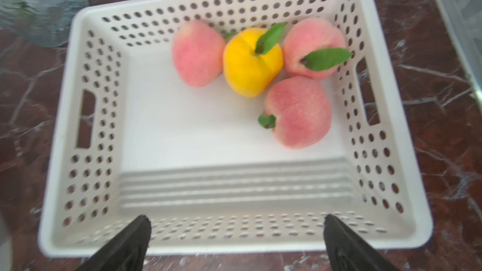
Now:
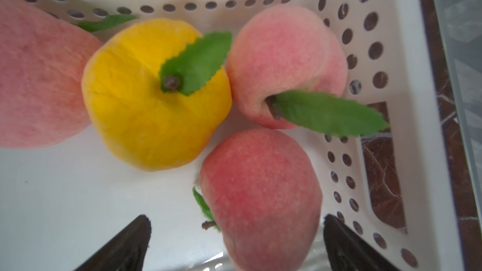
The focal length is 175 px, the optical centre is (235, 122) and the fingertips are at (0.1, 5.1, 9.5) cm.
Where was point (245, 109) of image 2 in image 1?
[290, 67]
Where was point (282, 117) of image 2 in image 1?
[309, 68]
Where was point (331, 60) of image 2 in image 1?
[333, 38]
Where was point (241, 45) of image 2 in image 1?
[289, 36]
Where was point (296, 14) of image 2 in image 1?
[314, 20]
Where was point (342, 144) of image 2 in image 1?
[347, 76]
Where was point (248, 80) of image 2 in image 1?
[291, 50]
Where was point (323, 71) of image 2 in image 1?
[328, 42]
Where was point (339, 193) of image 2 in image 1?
[348, 112]
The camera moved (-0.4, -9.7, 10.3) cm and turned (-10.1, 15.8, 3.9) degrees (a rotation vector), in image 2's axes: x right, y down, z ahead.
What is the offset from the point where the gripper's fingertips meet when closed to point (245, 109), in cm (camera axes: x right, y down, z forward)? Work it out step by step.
In image 1: (290, 67)
Lens distortion: small
Without the rotation = (290, 67) rotated by (10.1, -15.8, -3.9) degrees = (237, 32)
Parallax in y = 32 − 109 = -77 px
Pixels from centre = 32 − 122 = -90 px
Depth = (focal length × move down − pixels from centre × move ahead) / parallax = (175 × (-9.7) − (-90) × 10.3) / (-77) = (-1697.5 − (-927)) / (-77) = -770.5 / (-77) = 10.0 cm
Right of the camera = (x − centre x) × depth / focal length = (245 − 235) × 10.0 / 175 = 0.6 cm
Down from the camera = (y − centre y) × depth / focal length = (109 − 122) × 10.0 / 175 = -0.7 cm
Offset = (right, down, depth) − fingertips = (0.6, -0.7, 10.0) − (0.1, 5.1, 9.5) = (0.5, -5.8, 0.5) cm
Between the fingers? no
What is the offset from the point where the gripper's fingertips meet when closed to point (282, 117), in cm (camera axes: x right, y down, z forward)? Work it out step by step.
In image 1: (309, 68)
Lens distortion: small
Without the rotation = (309, 68) rotated by (10.1, -15.8, -3.9) degrees = (255, 34)
Parallax in y = 34 − 117 = -83 px
Pixels from centre = 34 − 122 = -88 px
Depth = (focal length × move down − pixels from centre × move ahead) / parallax = (175 × (-9.7) − (-88) × 10.3) / (-83) = (-1697.5 − (-906.4)) / (-83) = -791.1 / (-83) = 9.5 cm
Right of the camera = (x − centre x) × depth / focal length = (282 − 235) × 9.5 / 175 = 2.6 cm
Down from the camera = (y − centre y) × depth / focal length = (117 − 122) × 9.5 / 175 = -0.3 cm
Offset = (right, down, depth) − fingertips = (2.6, -0.3, 9.5) − (0.1, 5.1, 9.5) = (2.5, -5.4, 0.0) cm
Between the fingers? no
